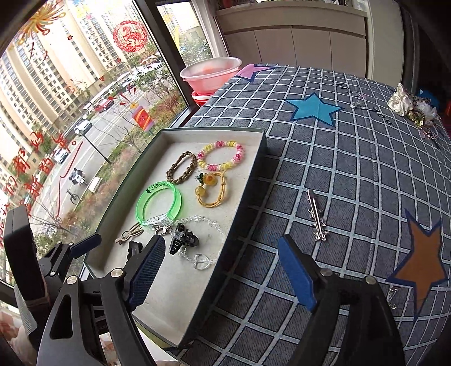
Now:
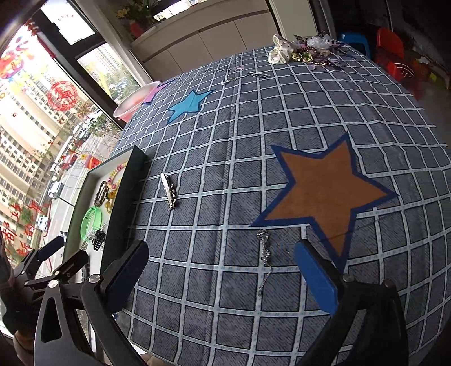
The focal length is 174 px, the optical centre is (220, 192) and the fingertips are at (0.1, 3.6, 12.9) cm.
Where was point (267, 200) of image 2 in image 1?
[398, 261]
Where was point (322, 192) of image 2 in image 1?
[424, 265]
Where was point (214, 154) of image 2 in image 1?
[364, 194]
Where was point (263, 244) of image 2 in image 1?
[391, 298]
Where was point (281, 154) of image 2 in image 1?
[409, 221]
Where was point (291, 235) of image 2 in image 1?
[403, 294]
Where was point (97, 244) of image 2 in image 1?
[175, 246]
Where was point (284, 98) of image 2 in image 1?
[410, 162]
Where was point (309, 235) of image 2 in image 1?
[410, 295]
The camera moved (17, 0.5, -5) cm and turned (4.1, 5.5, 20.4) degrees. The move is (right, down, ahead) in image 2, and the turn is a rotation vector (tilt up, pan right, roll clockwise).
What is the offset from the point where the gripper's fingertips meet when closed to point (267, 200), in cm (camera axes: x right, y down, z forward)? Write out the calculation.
Match in image 1: (398, 261)
Lens distortion: too large to triangulate
Estimated depth ~ 17.5 cm
Right of the camera = (x - centre x) * depth / focal length = (267 - 220) * 17.5 / 174 = 4.7 cm
Down from the camera = (y - centre y) * depth / focal length = (200 - 192) * 17.5 / 174 = 0.8 cm
From the fingertips = (right, down, depth) - fingertips = (4.7, 0.8, 17.5) - (0.1, 3.6, 12.9) = (4.6, -2.8, 4.6) cm
Between the fingers? no
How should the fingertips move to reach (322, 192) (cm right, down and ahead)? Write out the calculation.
Match in image 1: (424, 265)
Lens distortion: too large to triangulate
Estimated depth ~ 15.3 cm
Right of the camera ~ 10.3 cm
Down from the camera ~ 0.0 cm
From the fingertips = (right, down, depth) - fingertips = (10.3, 0.0, 15.3) - (0.1, 3.6, 12.9) = (10.2, -3.6, 2.4) cm
Between the fingers? no
